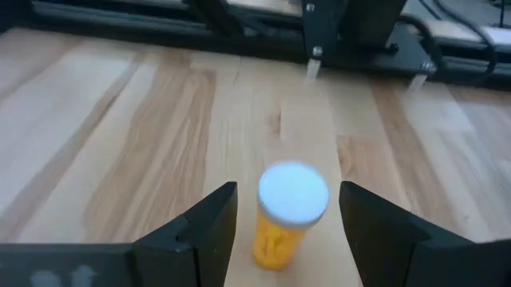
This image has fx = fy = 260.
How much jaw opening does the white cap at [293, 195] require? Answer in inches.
1.0 in

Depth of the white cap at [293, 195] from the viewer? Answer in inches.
3.7 in

